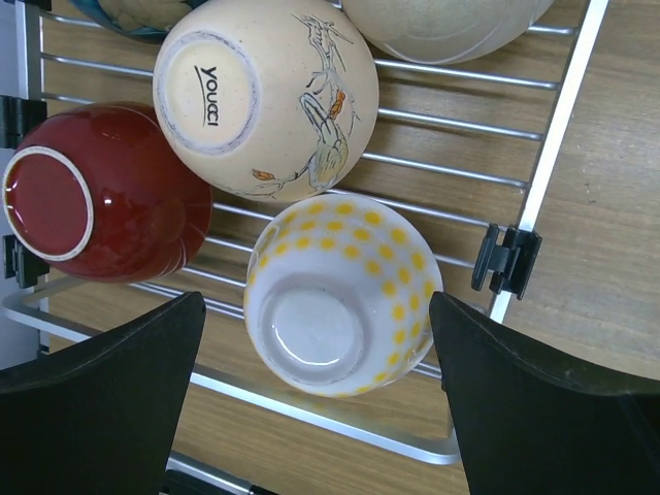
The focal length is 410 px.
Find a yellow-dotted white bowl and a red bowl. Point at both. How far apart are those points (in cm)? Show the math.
Yellow-dotted white bowl: pixel (344, 277), depth ≈ 18.9 cm
Red bowl: pixel (101, 198), depth ≈ 20.2 cm
Gap in the image plane ≈ 12.8 cm
Depth gap = 20.2 - 18.9 = 1.3 cm
Distance = √(gap in the image plane² + depth gap²) = √(12.8² + 1.3²) = 12.9 cm
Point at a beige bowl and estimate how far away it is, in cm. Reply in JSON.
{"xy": [266, 83], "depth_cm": 16.1}
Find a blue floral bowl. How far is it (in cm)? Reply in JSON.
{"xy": [145, 21], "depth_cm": 20.6}
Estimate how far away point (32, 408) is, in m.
0.07
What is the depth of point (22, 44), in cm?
23.6
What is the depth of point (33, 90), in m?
0.24
